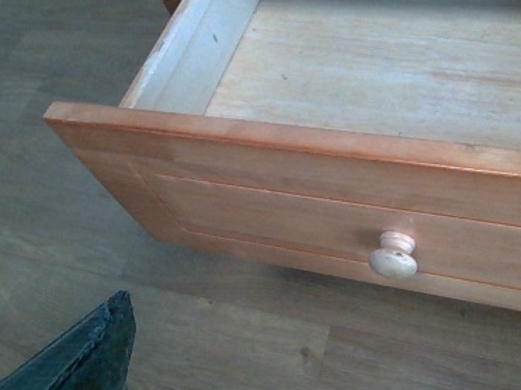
Q: lateral offset of the top drawer at <462, 76> from the end effector's fingertips.
A. right: 9.9 cm B. left: 9.9 cm
A

In this picture, how far from the camera is the top drawer at <462, 76>?
A. 187.2 cm B. 38.8 cm C. 85.2 cm
B

